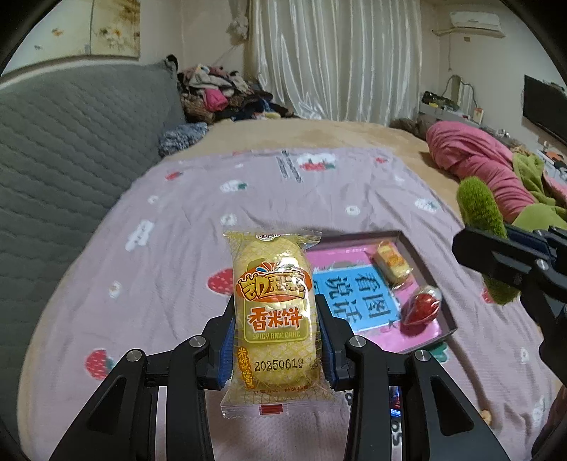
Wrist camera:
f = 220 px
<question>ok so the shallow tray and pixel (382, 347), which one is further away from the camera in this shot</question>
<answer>shallow tray</answer>
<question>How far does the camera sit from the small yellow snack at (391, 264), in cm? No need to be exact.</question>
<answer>32</answer>
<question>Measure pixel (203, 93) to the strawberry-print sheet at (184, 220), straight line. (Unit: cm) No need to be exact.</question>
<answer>140</answer>
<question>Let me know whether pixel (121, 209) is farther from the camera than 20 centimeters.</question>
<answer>Yes.</answer>
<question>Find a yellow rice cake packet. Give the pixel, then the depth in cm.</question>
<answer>(274, 312), 9 centimeters</answer>
